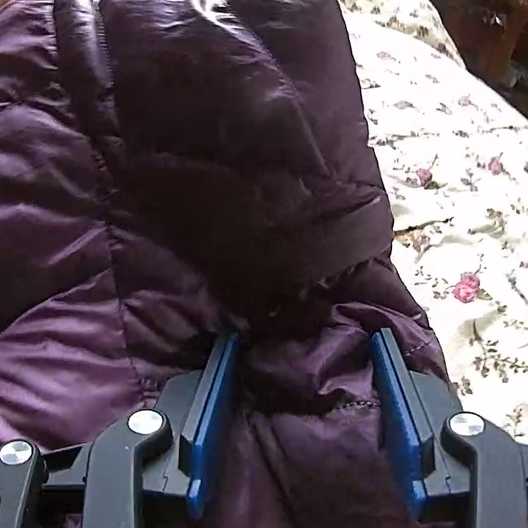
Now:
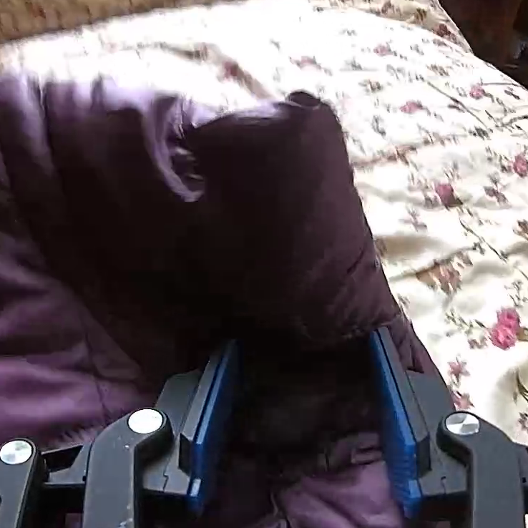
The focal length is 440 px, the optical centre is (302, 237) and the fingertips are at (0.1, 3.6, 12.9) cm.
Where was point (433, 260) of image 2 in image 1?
[409, 225]
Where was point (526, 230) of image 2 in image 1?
[493, 216]
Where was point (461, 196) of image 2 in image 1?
[439, 181]
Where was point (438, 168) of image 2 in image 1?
[421, 156]
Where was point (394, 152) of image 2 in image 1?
[384, 139]
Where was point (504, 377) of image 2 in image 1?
[463, 325]
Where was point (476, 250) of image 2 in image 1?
[446, 223]
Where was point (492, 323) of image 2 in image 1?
[455, 282]
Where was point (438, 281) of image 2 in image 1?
[412, 242]
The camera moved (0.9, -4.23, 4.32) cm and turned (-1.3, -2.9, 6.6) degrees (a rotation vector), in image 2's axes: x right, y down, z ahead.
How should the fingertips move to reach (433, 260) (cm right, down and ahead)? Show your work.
Match in image 1: (409, 225)
Lens distortion: small
With the camera's turn undone = (409, 225) rotated by (1.3, 2.9, -6.6) degrees = (430, 201)
Shift in y = 201 - 260 = -59 px
Pixels from centre = 201 - 237 = -36 px
Depth = (focal length * move down - pixels from centre * move ahead) / shift = (440 * (-4.23) - (-36) * 4.32) / (-59) = (-1861.2 - (-155.52)) / (-59) = -1705.68 / (-59) = 28.9 cm
Right of the camera: about 8.9 cm
Down from the camera: about 1.5 cm
From the fingertips = (right, down, depth) - fingertips = (8.9, 1.5, 28.9) - (0.1, 3.6, 12.9) = (8.8, -2.1, 16.0) cm
Would the fingertips close on that exact spot? no
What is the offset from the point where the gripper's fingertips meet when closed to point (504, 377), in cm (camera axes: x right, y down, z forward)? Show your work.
Match in image 1: (463, 325)
Lens distortion: too large to triangulate
Estimated depth: about 22.6 cm
Right of the camera: about 11.7 cm
Down from the camera: about 8.1 cm
From the fingertips = (right, down, depth) - fingertips = (11.7, 8.1, 22.6) - (0.1, 3.6, 12.9) = (11.6, 4.5, 9.7) cm
Would the fingertips close on that exact spot? no
